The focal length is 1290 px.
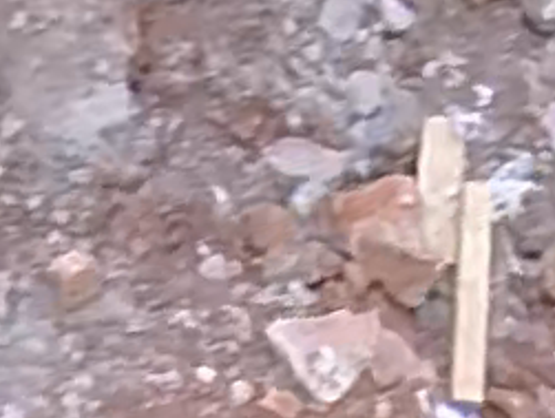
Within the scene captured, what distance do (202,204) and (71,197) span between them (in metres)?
0.161

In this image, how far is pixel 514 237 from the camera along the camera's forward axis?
153.6 cm

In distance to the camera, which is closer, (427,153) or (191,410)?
(191,410)

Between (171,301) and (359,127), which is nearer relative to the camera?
(171,301)

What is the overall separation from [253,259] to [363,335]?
167 millimetres

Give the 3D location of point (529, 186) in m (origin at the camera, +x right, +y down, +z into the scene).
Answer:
(0.310, -0.027, 1.570)

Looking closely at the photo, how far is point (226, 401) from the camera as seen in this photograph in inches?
54.13

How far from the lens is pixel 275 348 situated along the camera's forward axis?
1400 millimetres

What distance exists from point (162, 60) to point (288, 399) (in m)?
0.429

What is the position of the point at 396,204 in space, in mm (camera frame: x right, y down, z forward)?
(136, -5, 1458)

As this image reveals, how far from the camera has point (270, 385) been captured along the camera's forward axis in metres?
1.388

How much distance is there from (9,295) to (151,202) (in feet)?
0.665

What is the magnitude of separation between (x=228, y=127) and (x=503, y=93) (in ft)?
1.196

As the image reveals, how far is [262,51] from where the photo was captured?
5.378ft

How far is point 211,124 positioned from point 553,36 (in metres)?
0.475

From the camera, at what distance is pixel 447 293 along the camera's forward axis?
1473mm

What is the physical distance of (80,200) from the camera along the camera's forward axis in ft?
4.643

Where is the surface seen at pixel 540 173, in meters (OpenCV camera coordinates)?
(0.325, -0.044, 1.574)

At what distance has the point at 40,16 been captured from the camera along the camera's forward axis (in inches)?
59.48

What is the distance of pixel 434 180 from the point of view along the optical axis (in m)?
1.551

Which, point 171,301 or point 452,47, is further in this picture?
point 452,47
